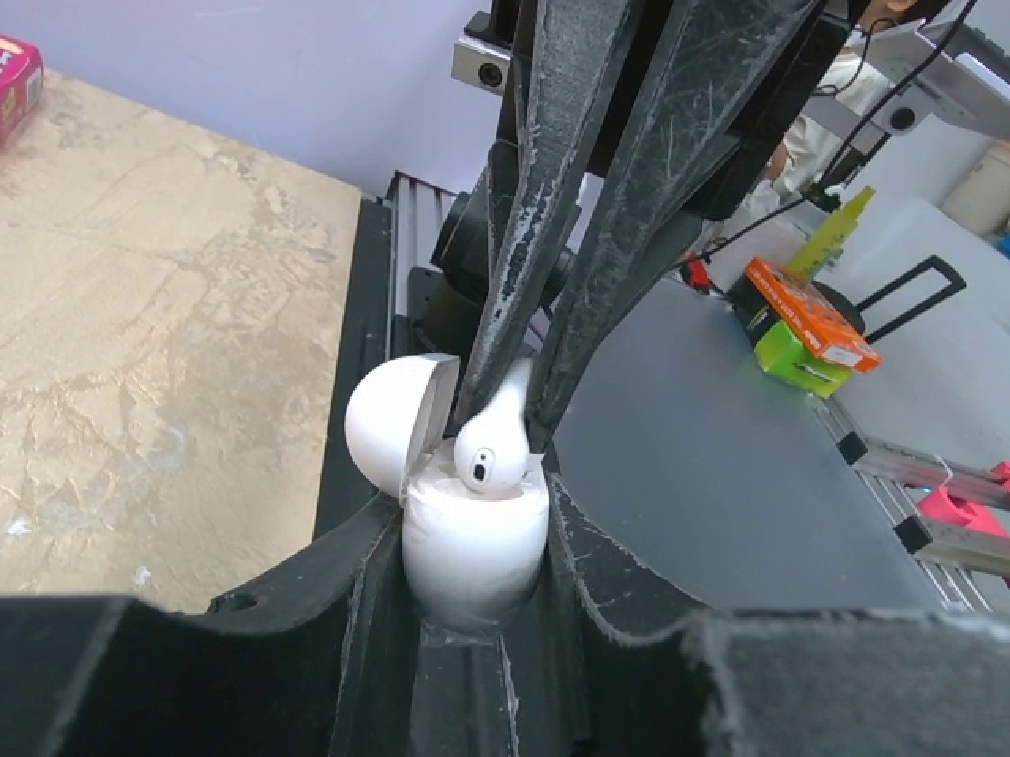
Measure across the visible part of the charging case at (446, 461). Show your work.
Real size: about 4.8 cm
Endpoints: (403, 359), (513, 615)
Size in pixels = sqrt((513 - 403)^2 + (615 - 359)^2) = 279 px
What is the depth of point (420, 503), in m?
0.097
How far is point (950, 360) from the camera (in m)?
1.980
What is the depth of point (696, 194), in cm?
14.1
